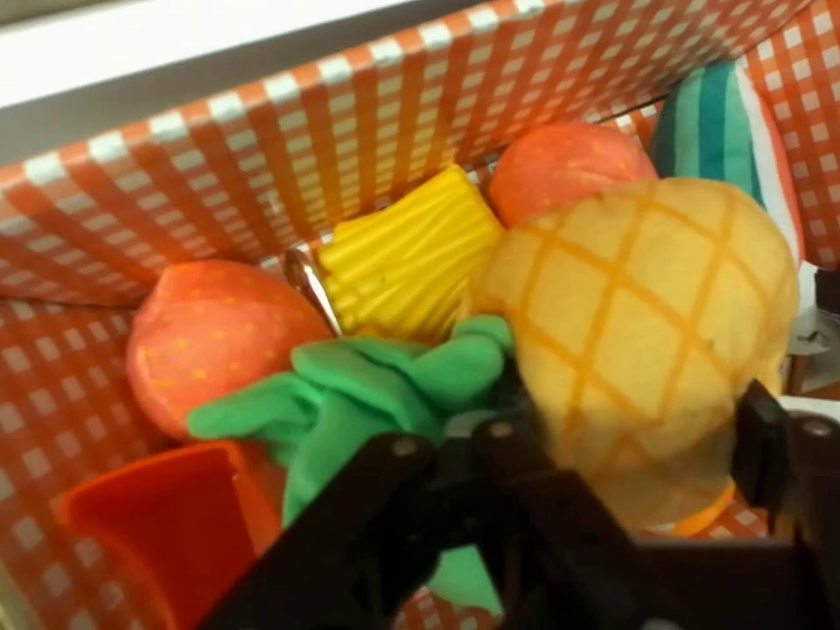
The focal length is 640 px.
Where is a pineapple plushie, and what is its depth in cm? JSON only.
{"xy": [640, 285], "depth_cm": 13.8}
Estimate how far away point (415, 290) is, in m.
0.217
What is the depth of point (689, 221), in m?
0.143
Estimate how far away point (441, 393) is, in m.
0.147
